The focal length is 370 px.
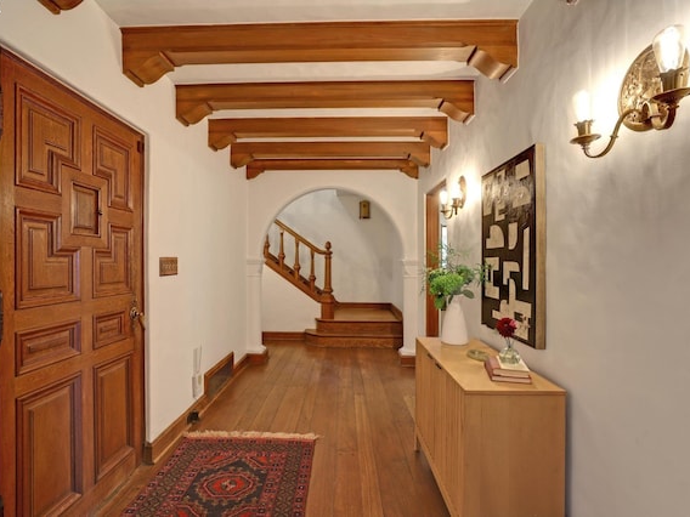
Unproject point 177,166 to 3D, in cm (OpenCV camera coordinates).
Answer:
(-132, -73, 292)

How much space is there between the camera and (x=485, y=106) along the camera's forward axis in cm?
261

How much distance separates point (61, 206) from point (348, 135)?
2.58 meters

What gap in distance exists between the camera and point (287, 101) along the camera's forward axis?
2900mm

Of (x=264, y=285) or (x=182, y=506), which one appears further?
(x=264, y=285)

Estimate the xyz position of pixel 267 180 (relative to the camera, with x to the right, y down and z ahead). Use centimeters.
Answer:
(-107, -109, 516)

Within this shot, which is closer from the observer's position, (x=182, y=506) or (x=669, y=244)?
(x=669, y=244)

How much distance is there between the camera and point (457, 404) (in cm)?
174

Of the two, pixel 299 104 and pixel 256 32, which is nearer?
pixel 256 32

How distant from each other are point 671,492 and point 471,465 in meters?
0.67

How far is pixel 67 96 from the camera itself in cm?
178

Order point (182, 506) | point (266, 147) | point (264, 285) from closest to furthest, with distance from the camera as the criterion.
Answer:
point (182, 506), point (266, 147), point (264, 285)

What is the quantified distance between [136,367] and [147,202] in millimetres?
1094

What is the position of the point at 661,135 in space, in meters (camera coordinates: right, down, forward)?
(0.95, -0.37, 1.16)

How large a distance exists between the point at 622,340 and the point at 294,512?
1833 mm

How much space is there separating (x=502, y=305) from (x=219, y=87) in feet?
8.39

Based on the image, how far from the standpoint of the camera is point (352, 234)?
7.68 meters

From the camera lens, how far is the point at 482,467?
161 cm

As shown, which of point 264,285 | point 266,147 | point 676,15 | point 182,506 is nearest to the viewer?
point 676,15

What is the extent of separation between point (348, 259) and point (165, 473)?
219 inches

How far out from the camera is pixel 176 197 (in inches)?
114

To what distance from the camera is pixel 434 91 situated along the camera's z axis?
9.23 ft

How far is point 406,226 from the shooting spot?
513 centimetres
